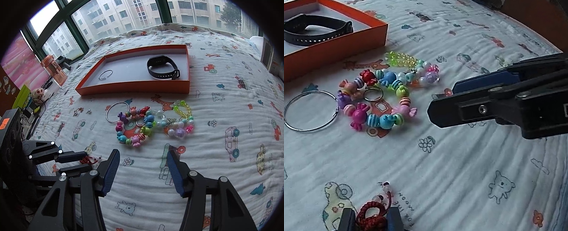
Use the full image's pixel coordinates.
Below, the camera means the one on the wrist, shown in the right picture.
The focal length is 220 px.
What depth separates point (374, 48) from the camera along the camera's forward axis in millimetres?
255

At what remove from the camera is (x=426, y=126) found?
0.596 feet

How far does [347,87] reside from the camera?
17.8 cm

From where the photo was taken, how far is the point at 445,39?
0.318 meters

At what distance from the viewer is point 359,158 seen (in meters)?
0.145

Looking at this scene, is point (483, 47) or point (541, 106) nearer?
point (541, 106)

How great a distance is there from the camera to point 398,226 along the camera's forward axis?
3.67 inches

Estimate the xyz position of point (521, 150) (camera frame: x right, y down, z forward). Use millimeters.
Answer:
(90, 28, 190)

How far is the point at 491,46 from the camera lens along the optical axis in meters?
0.347

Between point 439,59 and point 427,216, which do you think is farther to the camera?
point 439,59

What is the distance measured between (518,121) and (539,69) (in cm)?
8.4

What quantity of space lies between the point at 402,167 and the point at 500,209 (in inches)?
3.05

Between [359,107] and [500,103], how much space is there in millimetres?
103

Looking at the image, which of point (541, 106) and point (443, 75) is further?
point (443, 75)

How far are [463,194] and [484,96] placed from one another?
2.64 inches

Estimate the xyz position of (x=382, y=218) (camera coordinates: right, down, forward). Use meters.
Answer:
(-0.023, 0.058, 0.112)

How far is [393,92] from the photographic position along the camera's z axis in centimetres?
20.3
